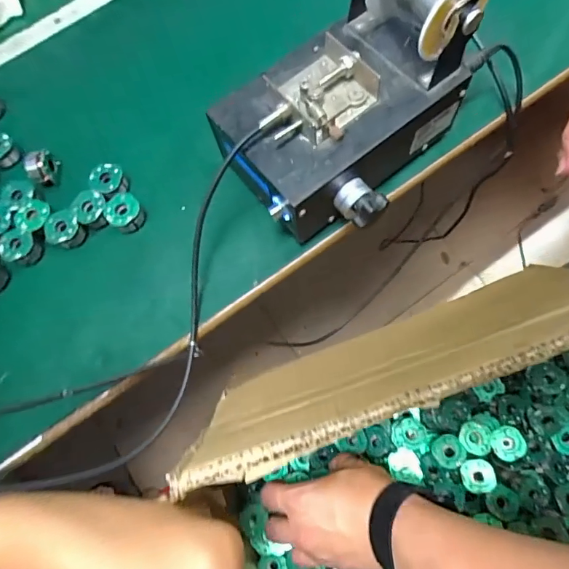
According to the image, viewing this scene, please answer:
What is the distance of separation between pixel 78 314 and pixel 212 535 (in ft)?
0.76

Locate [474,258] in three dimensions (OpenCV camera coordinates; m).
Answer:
(0.516, -0.070, 1.171)

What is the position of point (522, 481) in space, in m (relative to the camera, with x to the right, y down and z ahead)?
(0.243, 0.201, 0.440)

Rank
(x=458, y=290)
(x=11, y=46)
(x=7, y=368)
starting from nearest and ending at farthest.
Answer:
(x=7, y=368)
(x=11, y=46)
(x=458, y=290)

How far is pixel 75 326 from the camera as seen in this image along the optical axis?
1.270 ft

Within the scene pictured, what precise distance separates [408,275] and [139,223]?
926 mm

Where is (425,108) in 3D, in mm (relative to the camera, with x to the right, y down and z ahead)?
(109, -136, 333)

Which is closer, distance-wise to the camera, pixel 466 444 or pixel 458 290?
pixel 466 444

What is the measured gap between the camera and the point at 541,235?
1.16 meters

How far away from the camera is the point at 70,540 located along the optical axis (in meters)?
0.25

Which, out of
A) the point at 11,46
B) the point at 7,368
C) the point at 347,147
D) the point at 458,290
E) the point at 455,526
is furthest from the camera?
the point at 458,290

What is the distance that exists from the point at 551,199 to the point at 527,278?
2.724ft

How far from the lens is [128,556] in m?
0.24

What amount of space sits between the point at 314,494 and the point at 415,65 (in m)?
0.36

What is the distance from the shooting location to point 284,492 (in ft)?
1.22

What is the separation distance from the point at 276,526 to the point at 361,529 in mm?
90

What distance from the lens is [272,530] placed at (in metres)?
0.38

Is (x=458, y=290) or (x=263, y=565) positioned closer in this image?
(x=263, y=565)

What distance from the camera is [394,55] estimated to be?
1.147 feet

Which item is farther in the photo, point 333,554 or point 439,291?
point 439,291

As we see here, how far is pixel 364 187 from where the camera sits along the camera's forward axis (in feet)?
1.11

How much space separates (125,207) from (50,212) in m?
0.07

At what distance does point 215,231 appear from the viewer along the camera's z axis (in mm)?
392
